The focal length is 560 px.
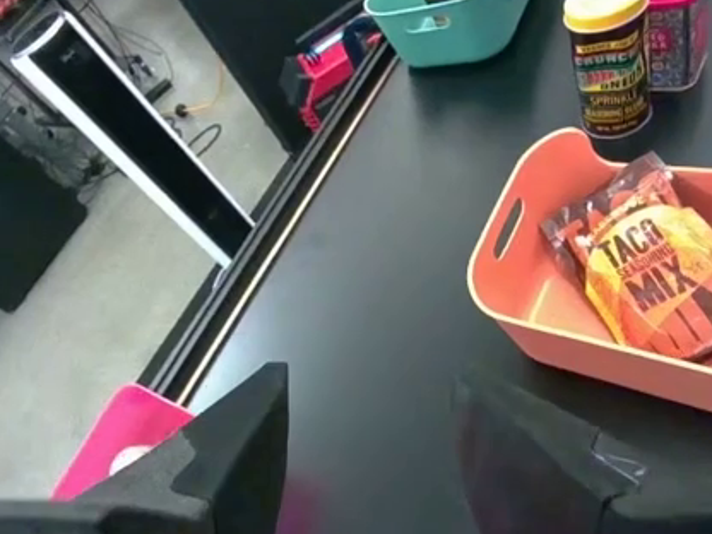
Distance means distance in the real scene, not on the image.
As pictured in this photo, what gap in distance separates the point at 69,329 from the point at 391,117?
1.941 metres

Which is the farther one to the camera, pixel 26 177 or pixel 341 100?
pixel 26 177

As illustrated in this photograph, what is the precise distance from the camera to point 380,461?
0.373 meters

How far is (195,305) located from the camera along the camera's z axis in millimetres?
1847

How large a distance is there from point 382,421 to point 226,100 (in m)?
2.507

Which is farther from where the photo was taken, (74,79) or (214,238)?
(214,238)

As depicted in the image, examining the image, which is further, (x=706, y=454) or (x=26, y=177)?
(x=26, y=177)

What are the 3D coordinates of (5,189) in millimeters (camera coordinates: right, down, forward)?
(-1472, -328, 2232)

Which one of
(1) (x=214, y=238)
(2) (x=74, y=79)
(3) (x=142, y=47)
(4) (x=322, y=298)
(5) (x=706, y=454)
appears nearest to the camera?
(5) (x=706, y=454)

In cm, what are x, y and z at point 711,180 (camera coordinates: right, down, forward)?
(20.8, -5.1, 34.0)

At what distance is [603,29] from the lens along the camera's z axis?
14.87 inches

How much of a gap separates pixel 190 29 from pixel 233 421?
3.710m

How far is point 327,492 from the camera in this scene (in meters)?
0.375

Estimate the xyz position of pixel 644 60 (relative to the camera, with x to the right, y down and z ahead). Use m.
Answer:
(0.200, -0.144, 0.404)

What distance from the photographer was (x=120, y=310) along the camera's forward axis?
6.608 feet

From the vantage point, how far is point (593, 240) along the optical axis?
363 millimetres

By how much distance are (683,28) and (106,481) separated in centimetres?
47.1

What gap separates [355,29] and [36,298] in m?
1.774

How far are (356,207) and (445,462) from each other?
0.257m

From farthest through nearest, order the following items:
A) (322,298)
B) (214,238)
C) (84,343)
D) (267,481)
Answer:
1. (84,343)
2. (214,238)
3. (322,298)
4. (267,481)

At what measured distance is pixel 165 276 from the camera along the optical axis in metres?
2.021

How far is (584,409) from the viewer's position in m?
0.339

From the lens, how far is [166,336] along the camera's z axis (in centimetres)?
182.5
